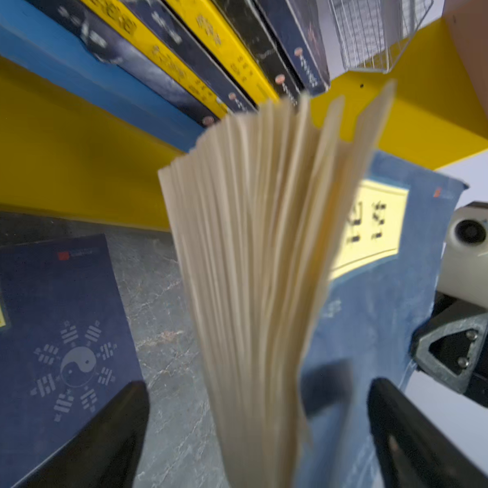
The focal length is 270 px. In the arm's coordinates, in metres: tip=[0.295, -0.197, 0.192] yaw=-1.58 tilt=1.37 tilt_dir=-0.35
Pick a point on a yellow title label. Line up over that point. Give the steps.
Yellow title label: at (374, 224)
Going straight down, the gripper lands at: (16, 439)
Error right in the image ~ 0.005 m
Error up in the image ~ 0.053 m
Image right, in the arm's axes = (cos(yaw), sin(yaw)) = (cos(-1.58), sin(-1.58)) = (-0.009, -1.000)
Image up, in the arm's axes = (-sin(yaw), cos(yaw)) = (1.000, -0.009)
Move = error right * image right + error up * image up = 0.005 * (-0.009, -1.000) + 0.053 * (1.000, -0.009) = (0.053, -0.005) m
New position = tip + move = (0.295, -0.197) + (0.053, -0.005) = (0.348, -0.202) m
Length of the move = sqrt(0.053**2 + (-0.005)**2) = 0.053 m
Lined up before the move (within 0.02 m)? 0.053 >= 0.02, so no
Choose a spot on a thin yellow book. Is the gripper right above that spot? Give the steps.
Thin yellow book: at (201, 16)
Going straight down, the gripper lands at: (16, 439)
Error right in the image ~ -0.074 m (as if seen from straight overhead; perspective puts the point's pixel right of the landing spot)
Error up in the image ~ 0.122 m
Image right, in the arm's axes = (cos(yaw), sin(yaw)) = (cos(-1.58), sin(-1.58)) = (-0.009, -1.000)
Image up, in the arm's axes = (-sin(yaw), cos(yaw)) = (1.000, -0.009)
Move = error right * image right + error up * image up = -0.074 * (-0.009, -1.000) + 0.122 * (1.000, -0.009) = (0.123, 0.073) m
New position = tip + move = (0.295, -0.197) + (0.123, 0.073) = (0.418, -0.124) m
Length of the move = sqrt(0.123**2 + 0.073**2) = 0.143 m
Lined up (within 0.02 m)? 0.143 >= 0.02, so no
